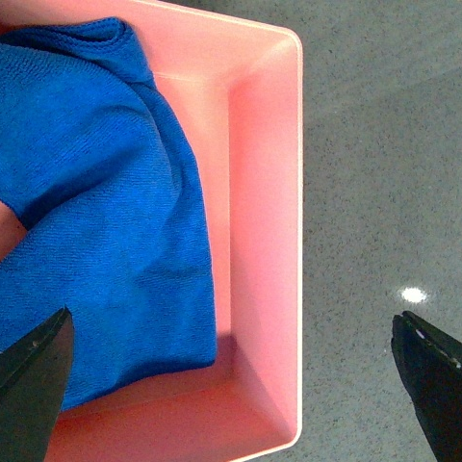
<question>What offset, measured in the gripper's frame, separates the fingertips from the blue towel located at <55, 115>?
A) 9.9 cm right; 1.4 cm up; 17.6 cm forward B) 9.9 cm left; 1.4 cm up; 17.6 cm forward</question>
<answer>B</answer>
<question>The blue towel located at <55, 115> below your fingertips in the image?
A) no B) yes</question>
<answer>A</answer>
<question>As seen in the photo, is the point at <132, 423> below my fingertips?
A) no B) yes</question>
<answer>B</answer>
